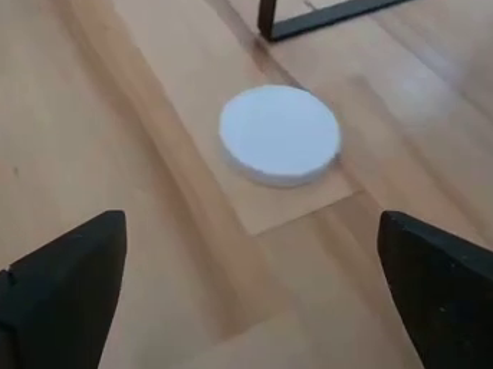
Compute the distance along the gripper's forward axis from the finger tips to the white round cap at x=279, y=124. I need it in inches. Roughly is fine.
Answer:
3 in.
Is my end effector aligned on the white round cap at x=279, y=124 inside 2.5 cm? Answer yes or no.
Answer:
Yes.
